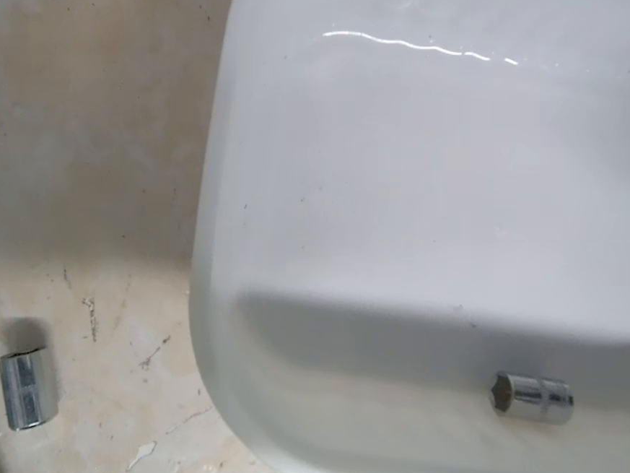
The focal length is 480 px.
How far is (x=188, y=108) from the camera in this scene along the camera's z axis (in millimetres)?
194

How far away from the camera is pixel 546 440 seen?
0.651 feet

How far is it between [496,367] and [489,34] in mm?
129

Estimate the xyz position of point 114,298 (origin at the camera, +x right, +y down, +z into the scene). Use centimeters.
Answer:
(-8.2, 2.3, 18.8)

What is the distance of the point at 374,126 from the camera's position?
0.20 meters

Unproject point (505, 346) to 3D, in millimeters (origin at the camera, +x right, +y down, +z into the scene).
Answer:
(78, 43, 213)

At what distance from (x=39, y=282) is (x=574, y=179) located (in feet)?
0.74

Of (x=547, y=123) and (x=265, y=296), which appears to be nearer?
(x=265, y=296)

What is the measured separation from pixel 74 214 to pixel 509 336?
0.18 meters

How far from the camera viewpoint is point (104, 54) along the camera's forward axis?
0.19 m

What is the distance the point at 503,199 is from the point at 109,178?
164mm

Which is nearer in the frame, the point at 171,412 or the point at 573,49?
the point at 171,412

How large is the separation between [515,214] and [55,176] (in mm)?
191

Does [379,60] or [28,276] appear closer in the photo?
[28,276]

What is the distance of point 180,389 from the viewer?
0.630 feet

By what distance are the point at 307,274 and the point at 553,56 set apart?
13.5cm

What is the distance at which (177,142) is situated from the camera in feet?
0.64

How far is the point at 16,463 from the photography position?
0.18 metres

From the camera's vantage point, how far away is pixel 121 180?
18.9 centimetres

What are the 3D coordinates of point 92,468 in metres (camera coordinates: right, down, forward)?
(-0.089, 0.086, 0.186)

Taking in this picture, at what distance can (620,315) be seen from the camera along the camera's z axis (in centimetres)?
22.3
